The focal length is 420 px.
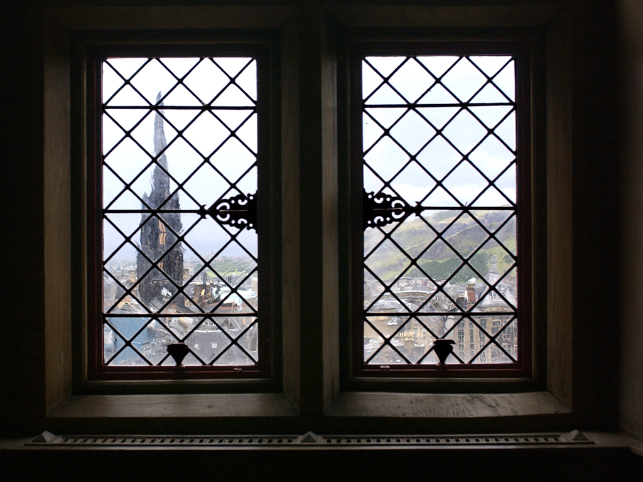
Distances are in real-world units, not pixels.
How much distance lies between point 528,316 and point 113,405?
1.38m

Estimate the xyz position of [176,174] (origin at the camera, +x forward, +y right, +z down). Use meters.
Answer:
(1.42, -0.49, -0.23)

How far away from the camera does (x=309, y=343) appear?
1233mm

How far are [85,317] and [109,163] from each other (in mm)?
526

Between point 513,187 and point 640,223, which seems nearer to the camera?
point 640,223

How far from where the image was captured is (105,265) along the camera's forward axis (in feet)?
4.69

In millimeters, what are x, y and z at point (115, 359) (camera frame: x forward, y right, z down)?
(1426, -705, 406)

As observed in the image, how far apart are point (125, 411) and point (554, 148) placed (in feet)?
5.15

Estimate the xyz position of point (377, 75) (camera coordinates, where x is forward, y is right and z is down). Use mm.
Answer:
(1423, 190, -566)

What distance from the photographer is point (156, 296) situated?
1.42 m

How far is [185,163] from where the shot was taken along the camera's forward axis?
4.65ft

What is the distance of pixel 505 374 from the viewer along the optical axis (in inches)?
54.7

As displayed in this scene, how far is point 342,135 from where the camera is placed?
1388 millimetres

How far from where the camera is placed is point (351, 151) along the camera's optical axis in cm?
140

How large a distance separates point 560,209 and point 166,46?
1.39m

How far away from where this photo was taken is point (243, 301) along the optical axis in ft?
4.69

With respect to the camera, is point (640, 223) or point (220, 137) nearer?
point (640, 223)

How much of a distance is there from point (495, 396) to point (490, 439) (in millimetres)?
170

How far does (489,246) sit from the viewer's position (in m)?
1.41

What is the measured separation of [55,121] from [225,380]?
987mm
